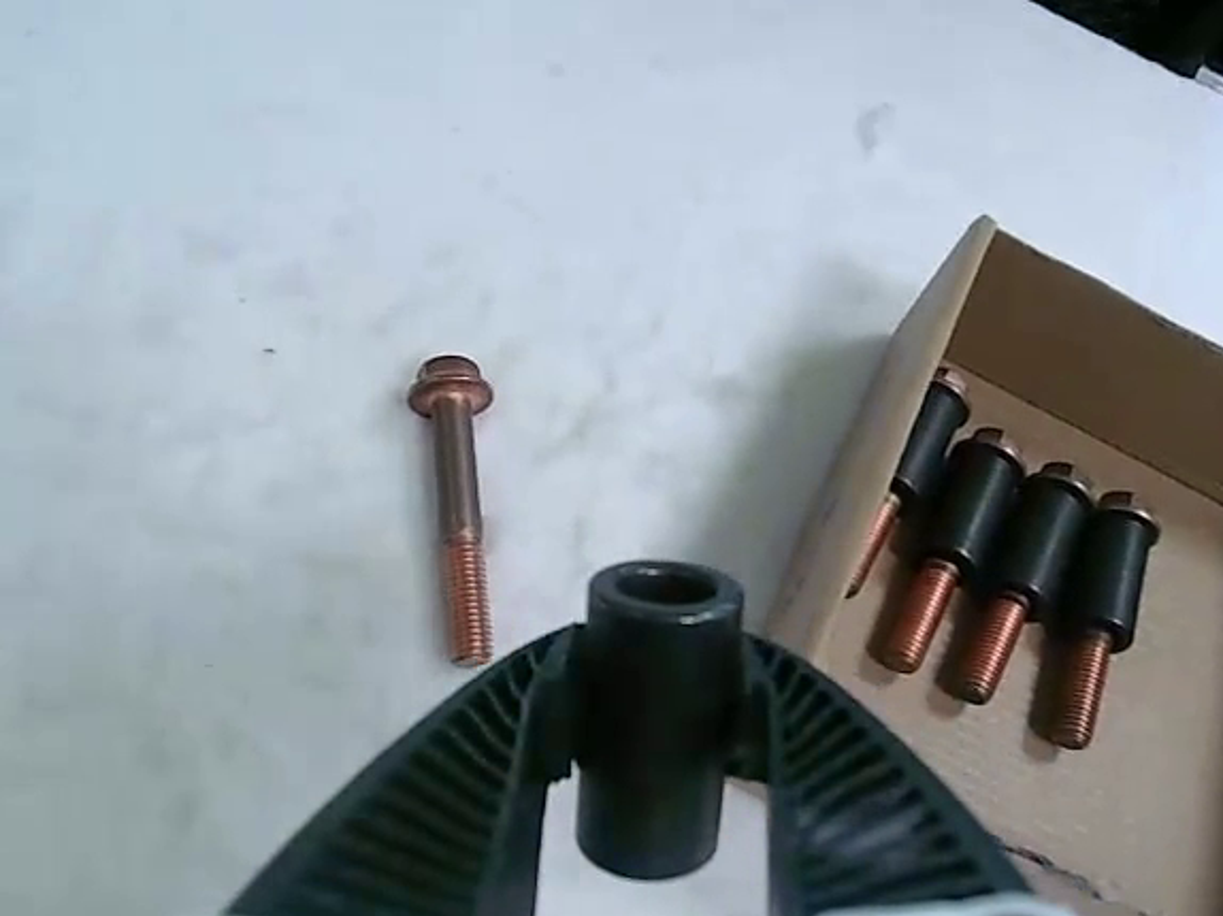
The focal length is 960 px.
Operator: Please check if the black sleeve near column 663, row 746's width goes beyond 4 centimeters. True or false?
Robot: false
